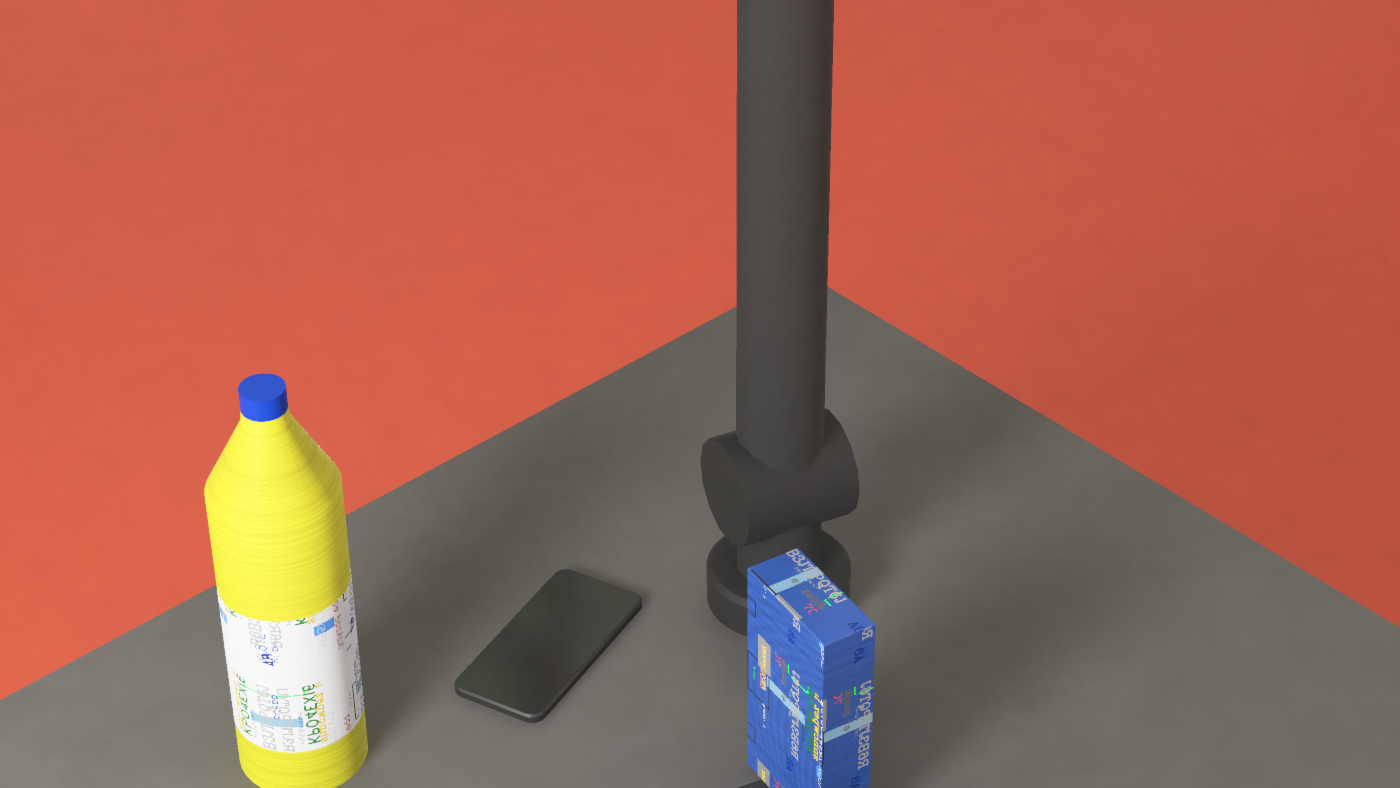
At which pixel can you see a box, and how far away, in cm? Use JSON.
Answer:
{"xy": [807, 678], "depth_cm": 197.9}

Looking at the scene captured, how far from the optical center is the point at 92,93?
13.134 feet

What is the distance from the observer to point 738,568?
87.48 inches

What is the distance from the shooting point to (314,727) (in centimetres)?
205.6

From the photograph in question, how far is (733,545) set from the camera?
7.363 feet

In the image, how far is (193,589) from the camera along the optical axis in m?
3.204

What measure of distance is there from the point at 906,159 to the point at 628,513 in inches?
63.25

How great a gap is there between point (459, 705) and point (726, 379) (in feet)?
1.399

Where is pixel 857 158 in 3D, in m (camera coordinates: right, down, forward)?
(0.197, -0.294, 3.862)

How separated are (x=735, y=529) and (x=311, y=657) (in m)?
0.324

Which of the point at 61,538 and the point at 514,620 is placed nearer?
the point at 514,620

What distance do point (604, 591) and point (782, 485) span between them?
0.598 feet

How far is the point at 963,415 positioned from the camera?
2426 millimetres

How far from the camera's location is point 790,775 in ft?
6.729

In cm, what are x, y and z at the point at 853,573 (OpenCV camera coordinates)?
(11.3, 13.2, 227.2)

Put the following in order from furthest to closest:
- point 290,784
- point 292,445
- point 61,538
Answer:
point 61,538
point 290,784
point 292,445

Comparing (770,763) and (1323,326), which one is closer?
(770,763)

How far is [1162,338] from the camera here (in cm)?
354.8
